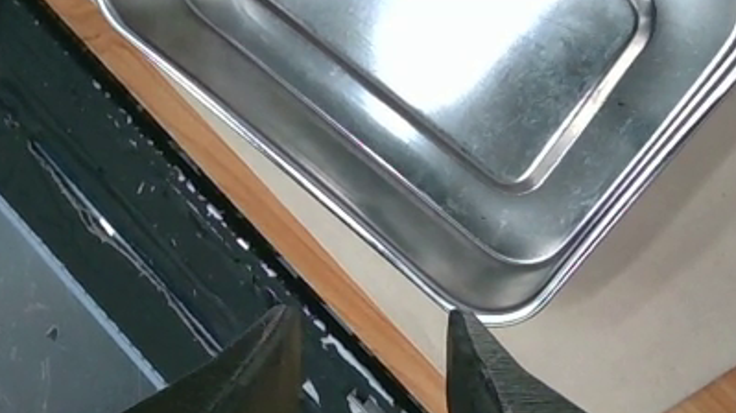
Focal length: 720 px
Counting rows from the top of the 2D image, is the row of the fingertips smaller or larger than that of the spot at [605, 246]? Larger.
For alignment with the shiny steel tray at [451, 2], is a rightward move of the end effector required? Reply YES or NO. YES
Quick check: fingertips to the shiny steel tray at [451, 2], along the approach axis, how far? Roughly 17.1 cm.
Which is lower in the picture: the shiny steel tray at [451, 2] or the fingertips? The fingertips.
